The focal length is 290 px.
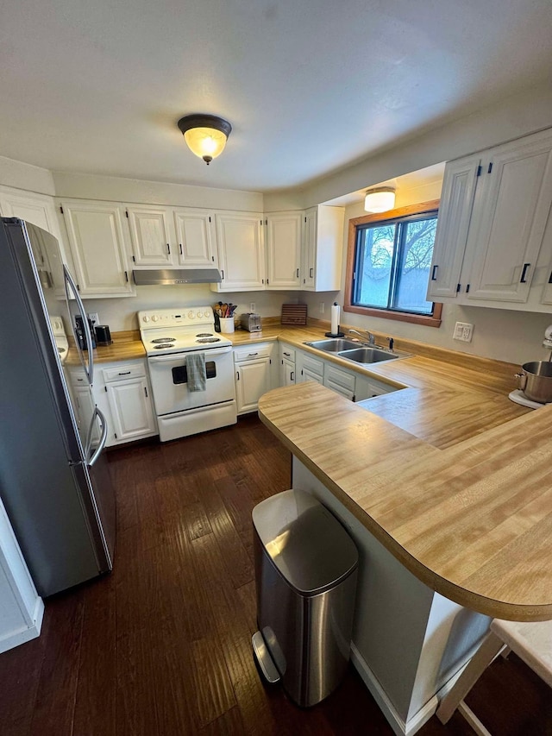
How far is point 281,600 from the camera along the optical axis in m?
1.00

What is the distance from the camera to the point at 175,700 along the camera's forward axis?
1110mm

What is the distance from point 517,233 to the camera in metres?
1.48

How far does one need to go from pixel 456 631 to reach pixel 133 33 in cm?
227

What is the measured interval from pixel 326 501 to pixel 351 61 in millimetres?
1770

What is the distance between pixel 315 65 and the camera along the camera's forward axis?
3.91ft

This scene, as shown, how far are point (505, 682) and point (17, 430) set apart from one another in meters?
2.19

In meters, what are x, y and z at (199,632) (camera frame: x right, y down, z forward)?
(-0.34, 1.19, 1.33)

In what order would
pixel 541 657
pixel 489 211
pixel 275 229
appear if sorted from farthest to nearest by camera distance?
pixel 275 229 → pixel 489 211 → pixel 541 657

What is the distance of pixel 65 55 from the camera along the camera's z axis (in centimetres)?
111

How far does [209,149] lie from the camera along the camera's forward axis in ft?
5.44

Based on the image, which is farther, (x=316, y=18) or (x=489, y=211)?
(x=489, y=211)

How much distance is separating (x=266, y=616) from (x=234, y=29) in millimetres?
2139

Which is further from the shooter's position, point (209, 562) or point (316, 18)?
point (209, 562)

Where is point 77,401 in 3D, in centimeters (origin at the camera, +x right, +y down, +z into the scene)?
(-95, 16, 141)

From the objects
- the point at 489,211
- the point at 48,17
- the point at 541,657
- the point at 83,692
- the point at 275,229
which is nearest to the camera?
the point at 541,657

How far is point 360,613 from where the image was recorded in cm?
110

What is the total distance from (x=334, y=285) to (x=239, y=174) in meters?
1.34

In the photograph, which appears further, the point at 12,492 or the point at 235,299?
the point at 235,299

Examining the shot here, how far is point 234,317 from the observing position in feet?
11.1

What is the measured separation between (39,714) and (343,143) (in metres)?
3.16

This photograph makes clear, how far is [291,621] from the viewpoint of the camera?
98 cm

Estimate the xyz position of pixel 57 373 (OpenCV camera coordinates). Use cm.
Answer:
(-92, 2, 124)
